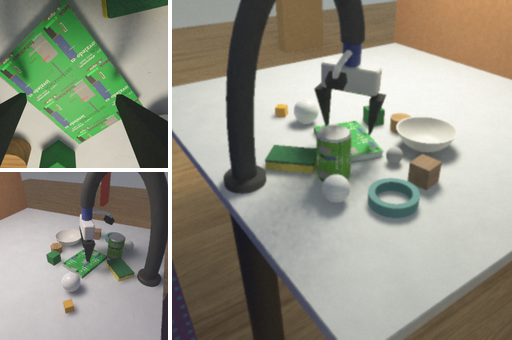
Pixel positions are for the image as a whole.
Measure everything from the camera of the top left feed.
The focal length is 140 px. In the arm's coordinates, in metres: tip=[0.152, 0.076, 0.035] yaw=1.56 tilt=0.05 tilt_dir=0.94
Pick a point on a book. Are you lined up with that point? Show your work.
Book: pixel (66, 75)
Spot straight below the gripper: (70, 87)
Gap right in the picture ≈ -0.005 m
Gap up in the picture ≈ 0.017 m
Picture right, in the arm's axes = (cos(yaw), sin(yaw)) = (cos(1.56), sin(1.56)) = (0.011, 1.000)
Picture up, in the arm's axes = (-sin(yaw), cos(yaw)) = (-1.000, 0.011)
Move = gap right × picture right + gap up × picture up = -0.005 × (0.011, 1.000) + 0.017 × (-1.000, 0.011) = (-0.017, -0.005) m
Target = tip + move = (0.152, 0.076) + (-0.017, -0.005) = (0.135, 0.071) m
Distance to move = √((-0.017)² + (-0.005)²) = 0.018 m
Lined up (within 0.02 m)? 0.018 < 0.02, so yes
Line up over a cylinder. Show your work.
Cylinder: pixel (17, 154)
Spot straight below the gripper: (70, 87)
Gap right in the picture ≈ -0.086 m
Gap up in the picture ≈ -0.115 m
Picture right, in the arm's axes = (cos(yaw), sin(yaw)) = (cos(1.56), sin(1.56)) = (0.011, 1.000)
Picture up, in the arm's axes = (-sin(yaw), cos(yaw)) = (-1.000, 0.011)
Move = gap right × picture right + gap up × picture up = -0.086 × (0.011, 1.000) + (-0.115) × (-1.000, 0.011) = (0.114, -0.087) m
Target = tip + move = (0.152, 0.076) + (0.114, -0.087) = (0.266, -0.011) m
Distance to move = √(0.114² + (-0.087)²) = 0.143 m
Lined up already (within 0.02 m)? 0.143 ≥ 0.02, so no
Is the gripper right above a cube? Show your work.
Cube: pixel (58, 156)
Spot straight below the gripper: (70, 87)
Gap right in the picture ≈ -0.019 m
Gap up in the picture ≈ -0.119 m
Picture right, in the arm's axes = (cos(yaw), sin(yaw)) = (cos(1.56), sin(1.56)) = (0.011, 1.000)
Picture up, in the arm's axes = (-sin(yaw), cos(yaw)) = (-1.000, 0.011)
Move = gap right × picture right + gap up × picture up = -0.019 × (0.011, 1.000) + (-0.119) × (-1.000, 0.011) = (0.119, -0.020) m
Target = tip + move = (0.152, 0.076) + (0.119, -0.020) = (0.271, 0.056) m
Distance to move = √(0.119² + (-0.020)²) = 0.121 m
Lined up (within 0.02 m)? 0.121 ≥ 0.02, so no
